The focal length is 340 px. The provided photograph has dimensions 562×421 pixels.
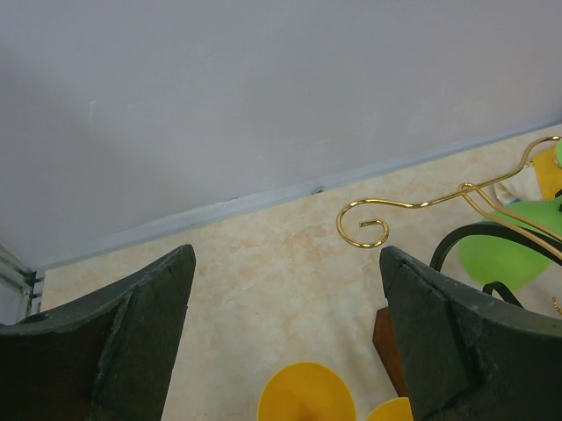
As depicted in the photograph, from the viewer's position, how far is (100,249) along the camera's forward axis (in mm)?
602

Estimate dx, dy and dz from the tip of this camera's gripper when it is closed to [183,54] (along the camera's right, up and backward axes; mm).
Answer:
(-126, 211, -269)

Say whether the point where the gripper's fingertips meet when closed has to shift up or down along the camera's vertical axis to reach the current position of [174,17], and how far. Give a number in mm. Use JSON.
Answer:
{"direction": "up", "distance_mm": 238}

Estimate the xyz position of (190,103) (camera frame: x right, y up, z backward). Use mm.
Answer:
(-131, 148, -471)

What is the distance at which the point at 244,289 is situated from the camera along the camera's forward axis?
0.531m

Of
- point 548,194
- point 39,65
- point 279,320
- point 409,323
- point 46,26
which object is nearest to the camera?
point 409,323

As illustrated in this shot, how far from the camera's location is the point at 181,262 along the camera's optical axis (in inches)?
5.22

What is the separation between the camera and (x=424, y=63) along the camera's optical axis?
533 mm

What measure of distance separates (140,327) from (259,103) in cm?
44.9

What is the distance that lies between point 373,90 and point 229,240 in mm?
341

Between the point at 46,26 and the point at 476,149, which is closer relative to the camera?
the point at 46,26

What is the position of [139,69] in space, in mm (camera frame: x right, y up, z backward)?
(-179, 173, -415)

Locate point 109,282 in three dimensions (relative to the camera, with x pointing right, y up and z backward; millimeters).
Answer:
(-286, -117, -553)

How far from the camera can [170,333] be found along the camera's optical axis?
121 mm

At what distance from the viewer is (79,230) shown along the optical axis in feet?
1.893

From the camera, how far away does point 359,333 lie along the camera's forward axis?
0.477m

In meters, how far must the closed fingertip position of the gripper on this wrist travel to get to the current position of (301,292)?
0.387

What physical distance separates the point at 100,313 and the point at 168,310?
41 mm

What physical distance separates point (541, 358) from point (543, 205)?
0.361 metres

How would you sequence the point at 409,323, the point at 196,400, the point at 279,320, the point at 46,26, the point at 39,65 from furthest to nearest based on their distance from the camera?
1. the point at 279,320
2. the point at 196,400
3. the point at 39,65
4. the point at 46,26
5. the point at 409,323

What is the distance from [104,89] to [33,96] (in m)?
0.077

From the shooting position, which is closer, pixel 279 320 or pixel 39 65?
pixel 39 65

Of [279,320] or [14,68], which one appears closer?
[14,68]

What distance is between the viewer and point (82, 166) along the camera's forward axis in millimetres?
491

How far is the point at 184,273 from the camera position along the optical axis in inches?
5.42

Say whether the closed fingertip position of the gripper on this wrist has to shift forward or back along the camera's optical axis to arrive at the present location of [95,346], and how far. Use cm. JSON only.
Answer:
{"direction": "back", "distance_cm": 7.5}

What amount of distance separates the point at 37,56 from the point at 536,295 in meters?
0.710
